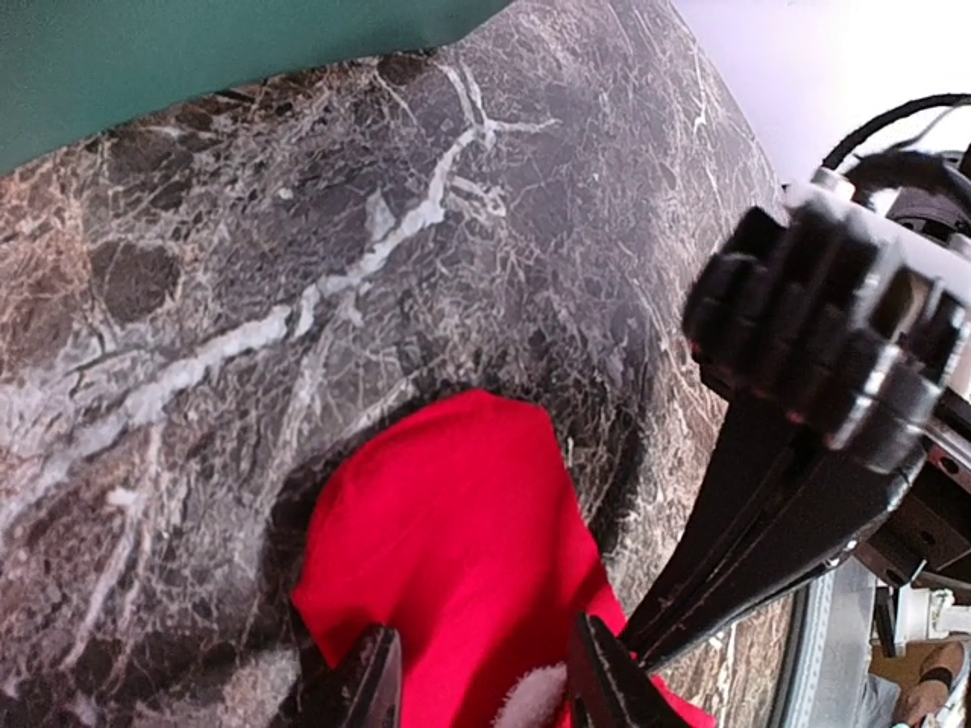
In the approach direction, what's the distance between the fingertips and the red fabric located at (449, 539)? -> About 2.4 centimeters along the axis.
